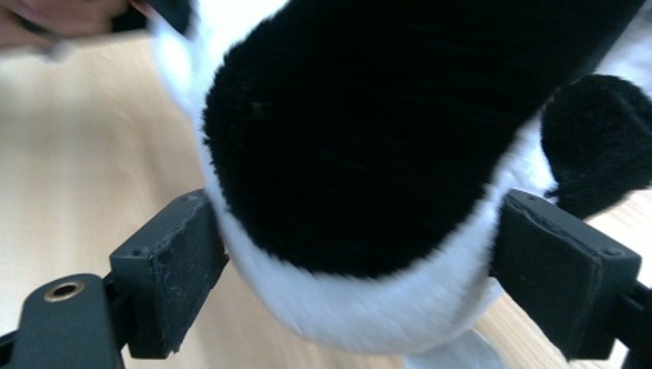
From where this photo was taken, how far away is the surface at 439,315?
About 9.0 centimetres.

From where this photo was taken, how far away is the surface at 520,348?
About 18.8 centimetres.

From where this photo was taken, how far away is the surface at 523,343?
About 19.0 centimetres.

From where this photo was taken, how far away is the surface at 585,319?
About 6.1 centimetres.

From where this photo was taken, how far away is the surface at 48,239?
About 22.3 centimetres.

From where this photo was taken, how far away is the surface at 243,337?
About 18.5 centimetres.

